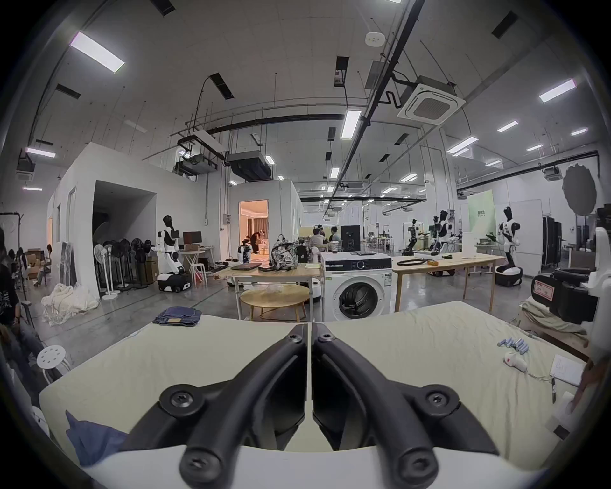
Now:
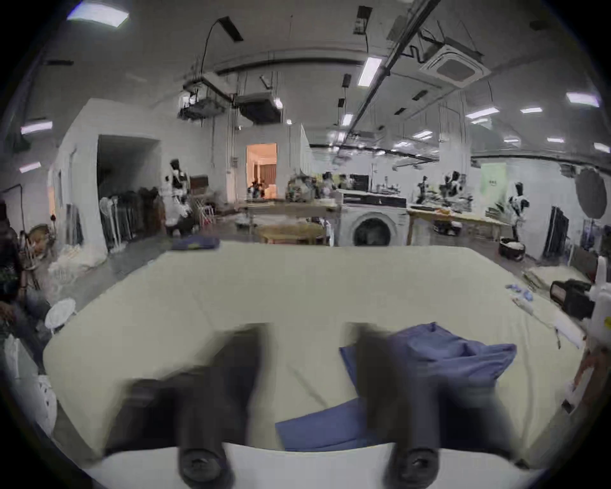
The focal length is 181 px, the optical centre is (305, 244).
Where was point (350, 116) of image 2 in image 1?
[338, 168]
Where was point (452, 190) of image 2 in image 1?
[442, 230]
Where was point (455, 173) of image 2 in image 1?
[443, 212]
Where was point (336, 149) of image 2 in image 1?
[327, 201]
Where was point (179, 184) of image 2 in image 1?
[171, 241]
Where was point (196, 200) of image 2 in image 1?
[188, 256]
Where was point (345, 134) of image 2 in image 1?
[334, 186]
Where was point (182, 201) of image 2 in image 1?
[174, 258]
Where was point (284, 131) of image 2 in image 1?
[275, 187]
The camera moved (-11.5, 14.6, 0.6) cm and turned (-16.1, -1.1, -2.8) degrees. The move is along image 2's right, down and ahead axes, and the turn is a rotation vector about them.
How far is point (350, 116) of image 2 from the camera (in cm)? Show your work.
Same point in image 1: (338, 168)
Lens distortion: too large to triangulate
Estimated depth ≈ 550.7 cm
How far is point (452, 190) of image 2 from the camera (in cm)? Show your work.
Same point in image 1: (442, 230)
Lens distortion: too large to triangulate
Estimated depth ≈ 320.0 cm
